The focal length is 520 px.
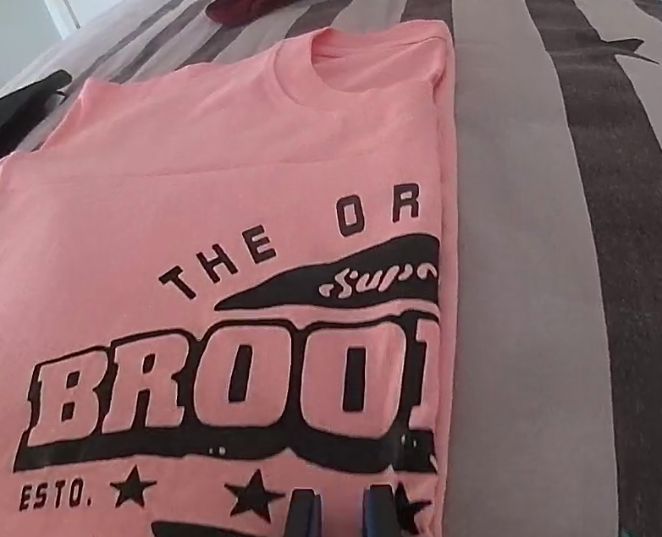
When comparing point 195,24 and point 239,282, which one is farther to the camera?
point 195,24

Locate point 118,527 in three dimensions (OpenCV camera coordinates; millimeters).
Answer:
(-57, 66, 117)

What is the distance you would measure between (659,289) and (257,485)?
13.3 centimetres

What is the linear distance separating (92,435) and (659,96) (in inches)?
11.75

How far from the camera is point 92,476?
130 millimetres

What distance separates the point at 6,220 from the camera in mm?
260

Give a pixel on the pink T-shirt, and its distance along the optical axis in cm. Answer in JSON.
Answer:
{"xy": [205, 258], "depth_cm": 18.8}

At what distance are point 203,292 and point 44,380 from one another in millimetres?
66

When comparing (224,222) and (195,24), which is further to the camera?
(195,24)

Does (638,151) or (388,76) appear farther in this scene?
(388,76)

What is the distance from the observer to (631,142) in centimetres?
20.1

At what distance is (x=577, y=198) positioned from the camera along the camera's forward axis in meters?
0.181

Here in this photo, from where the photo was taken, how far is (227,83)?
1.016 feet

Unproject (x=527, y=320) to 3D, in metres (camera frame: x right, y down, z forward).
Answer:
(0.058, 0.014, 0.146)

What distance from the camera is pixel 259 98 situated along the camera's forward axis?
0.918 feet

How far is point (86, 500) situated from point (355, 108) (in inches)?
7.92

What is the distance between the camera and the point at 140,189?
24.0 cm

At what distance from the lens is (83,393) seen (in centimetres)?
15.4
